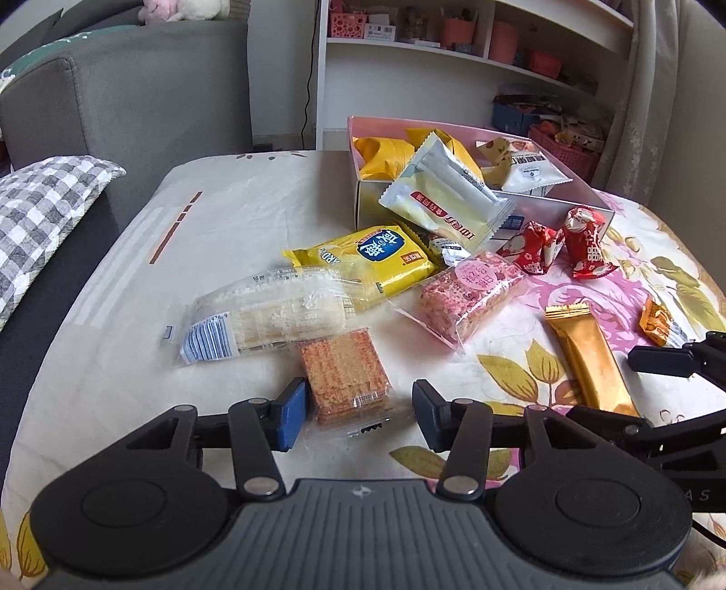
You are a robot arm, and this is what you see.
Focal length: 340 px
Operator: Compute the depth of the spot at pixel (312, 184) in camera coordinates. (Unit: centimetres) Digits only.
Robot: 30.8
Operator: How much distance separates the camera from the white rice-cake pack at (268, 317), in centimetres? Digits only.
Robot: 16.9
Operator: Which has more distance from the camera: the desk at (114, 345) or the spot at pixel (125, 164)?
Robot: spot at pixel (125, 164)
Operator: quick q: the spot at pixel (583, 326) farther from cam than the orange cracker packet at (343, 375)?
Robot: yes
